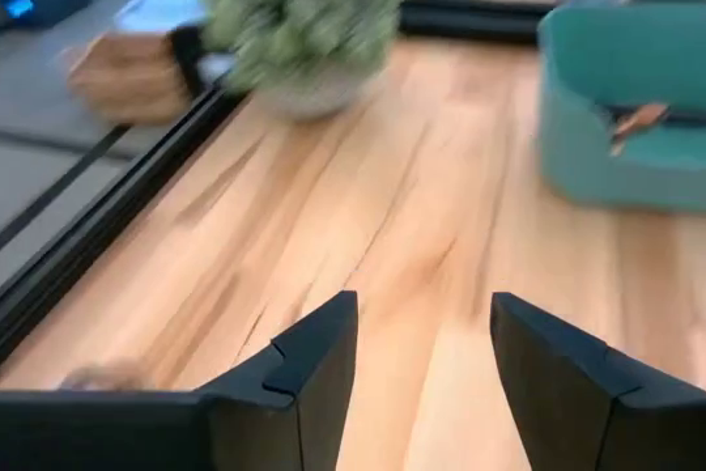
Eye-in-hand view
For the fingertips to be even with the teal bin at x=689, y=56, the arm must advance 9.7in.
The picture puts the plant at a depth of 10.7in.
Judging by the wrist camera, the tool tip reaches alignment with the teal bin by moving up.
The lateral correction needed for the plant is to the left.
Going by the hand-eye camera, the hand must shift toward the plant up.
